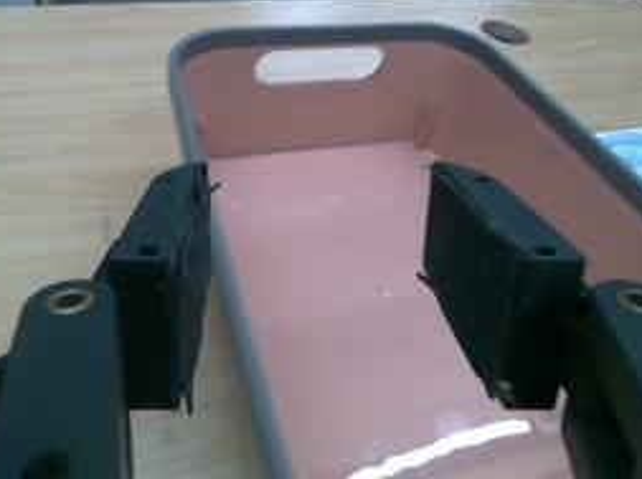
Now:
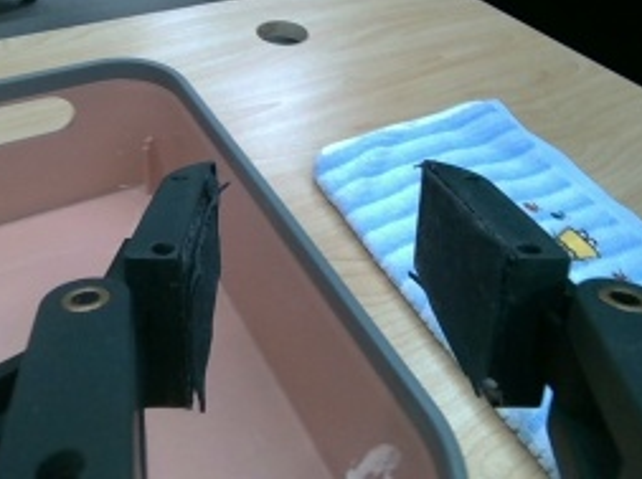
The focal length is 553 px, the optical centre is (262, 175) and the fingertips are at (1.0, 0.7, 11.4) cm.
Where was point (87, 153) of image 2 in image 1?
[377, 102]
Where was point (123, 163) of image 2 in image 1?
[402, 117]
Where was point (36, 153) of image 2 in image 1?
[340, 94]
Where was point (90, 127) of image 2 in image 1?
[388, 80]
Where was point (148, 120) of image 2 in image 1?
[440, 82]
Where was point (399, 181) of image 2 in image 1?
out of view
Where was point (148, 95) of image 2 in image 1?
[451, 59]
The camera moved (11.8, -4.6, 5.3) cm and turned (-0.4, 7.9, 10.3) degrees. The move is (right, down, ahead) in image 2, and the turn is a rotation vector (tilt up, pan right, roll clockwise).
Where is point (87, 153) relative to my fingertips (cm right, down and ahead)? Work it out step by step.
In image 1: (377, 102)
Lens distortion: small
With the camera's turn undone = (377, 102) rotated by (0.4, -7.9, -10.3) degrees = (285, 87)
Disparity in x = 285 - 87 = 198 px
Pixels from centre = 285 - 262 = 23 px
Depth = (focal length * move right - pixels from centre * move ahead) / disparity = (553 * 11.8 - 23 * 5.3) / 198 = (6525.4 - 121.9) / 198 = 6403.5 / 198 = 32.3 cm
Right of the camera = (x - centre x) * depth / focal length = (87 - 262) * 32.3 / 553 = -10.2 cm
Down from the camera = (y - centre y) * depth / focal length = (153 - 175) * 32.3 / 553 = -1.3 cm
From the fingertips = (right, down, depth) - fingertips = (-10.2, -1.3, 32.3) - (1.0, 0.7, 11.4) = (-11.2, -2.0, 20.9) cm
Would the fingertips close on that exact spot? no
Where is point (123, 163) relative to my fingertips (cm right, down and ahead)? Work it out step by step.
In image 1: (402, 117)
Lens distortion: small
With the camera's turn undone = (402, 117) rotated by (0.4, -7.9, -10.3) degrees = (311, 98)
Disparity in x = 311 - 123 = 188 px
Pixels from centre = 311 - 262 = 49 px
Depth = (focal length * move right - pixels from centre * move ahead) / disparity = (553 * 11.8 - 49 * 5.3) / 188 = (6525.4 - 259.7) / 188 = 6265.7 / 188 = 33.3 cm
Right of the camera = (x - centre x) * depth / focal length = (123 - 262) * 33.3 / 553 = -8.4 cm
Down from the camera = (y - centre y) * depth / focal length = (163 - 175) * 33.3 / 553 = -0.7 cm
From the fingertips = (right, down, depth) - fingertips = (-8.4, -0.7, 33.3) - (1.0, 0.7, 11.4) = (-9.4, -1.4, 21.9) cm
Would the fingertips close on that exact spot? no
